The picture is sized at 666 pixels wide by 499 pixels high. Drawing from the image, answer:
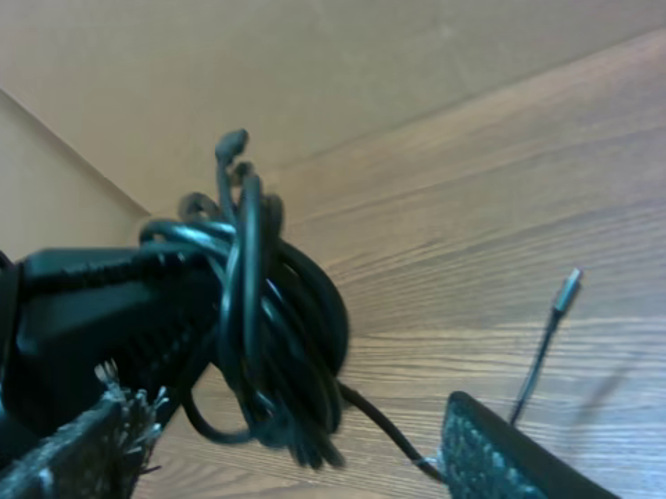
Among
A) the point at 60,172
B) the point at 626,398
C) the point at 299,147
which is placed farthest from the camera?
the point at 60,172

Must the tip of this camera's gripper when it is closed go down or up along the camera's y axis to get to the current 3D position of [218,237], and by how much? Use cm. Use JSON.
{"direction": "up", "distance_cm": 3.8}

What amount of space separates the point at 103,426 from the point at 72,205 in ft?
3.59

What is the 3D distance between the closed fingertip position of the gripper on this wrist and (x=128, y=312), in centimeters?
6.9

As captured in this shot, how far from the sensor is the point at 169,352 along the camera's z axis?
152mm

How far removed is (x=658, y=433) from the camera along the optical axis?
332 millimetres

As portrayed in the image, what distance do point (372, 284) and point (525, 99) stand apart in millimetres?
320

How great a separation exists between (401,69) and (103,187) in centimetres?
78.3

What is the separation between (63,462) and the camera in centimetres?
5.9

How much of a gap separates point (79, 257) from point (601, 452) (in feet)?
1.22

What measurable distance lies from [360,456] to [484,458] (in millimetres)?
397

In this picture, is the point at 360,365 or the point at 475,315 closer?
the point at 475,315

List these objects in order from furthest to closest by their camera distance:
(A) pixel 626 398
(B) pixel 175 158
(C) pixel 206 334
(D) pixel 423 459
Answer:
(B) pixel 175 158 > (D) pixel 423 459 > (A) pixel 626 398 > (C) pixel 206 334

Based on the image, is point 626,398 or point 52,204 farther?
point 52,204

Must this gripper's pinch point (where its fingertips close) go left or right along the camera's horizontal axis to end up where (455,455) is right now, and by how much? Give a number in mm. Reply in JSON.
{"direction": "right", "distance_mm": 31}

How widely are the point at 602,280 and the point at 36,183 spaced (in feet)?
3.44

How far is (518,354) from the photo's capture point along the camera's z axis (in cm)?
41.6

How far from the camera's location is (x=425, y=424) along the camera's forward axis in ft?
1.39

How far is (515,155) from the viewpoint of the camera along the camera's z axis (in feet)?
1.83

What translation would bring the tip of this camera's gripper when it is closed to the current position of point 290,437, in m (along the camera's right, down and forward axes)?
(-0.006, 0.023, 0.042)

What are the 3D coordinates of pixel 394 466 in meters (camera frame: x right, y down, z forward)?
(0.055, 0.197, 0.414)

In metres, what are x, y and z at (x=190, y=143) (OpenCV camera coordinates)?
(-0.285, -0.212, 0.879)

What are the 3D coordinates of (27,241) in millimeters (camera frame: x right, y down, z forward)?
(-653, -16, 908)

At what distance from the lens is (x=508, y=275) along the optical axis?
0.47 m

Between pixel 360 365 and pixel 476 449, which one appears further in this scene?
pixel 360 365

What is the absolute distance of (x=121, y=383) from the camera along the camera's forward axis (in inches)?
5.50

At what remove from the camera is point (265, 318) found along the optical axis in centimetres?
11.8
